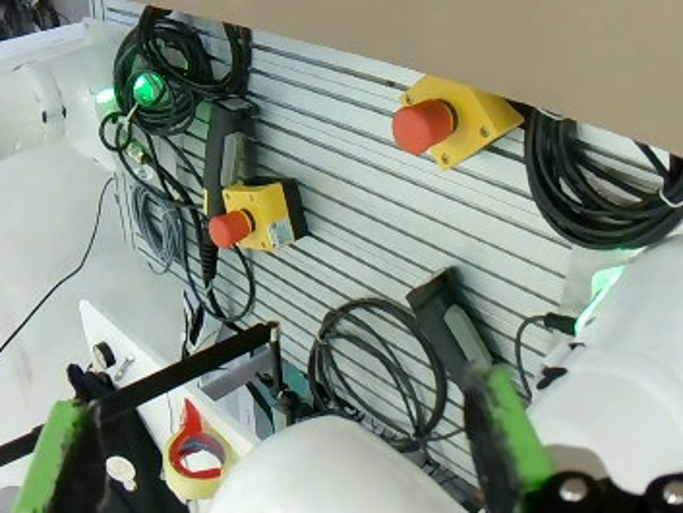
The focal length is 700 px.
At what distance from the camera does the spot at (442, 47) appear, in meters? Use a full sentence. Looking through the camera, the spot at (442, 47) is about 0.424 metres away.
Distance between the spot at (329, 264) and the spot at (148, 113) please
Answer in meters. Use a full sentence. The direct distance between the spot at (329, 264) and the spot at (148, 113) works out to 0.309 metres.
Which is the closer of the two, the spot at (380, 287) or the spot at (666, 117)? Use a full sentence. Of the spot at (380, 287) and the spot at (666, 117), the lower depth value goes to the spot at (666, 117).
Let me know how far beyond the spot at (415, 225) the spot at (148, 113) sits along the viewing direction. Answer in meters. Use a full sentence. The camera's distance to the spot at (148, 113) is greater than its distance to the spot at (415, 225) by 0.164 metres.
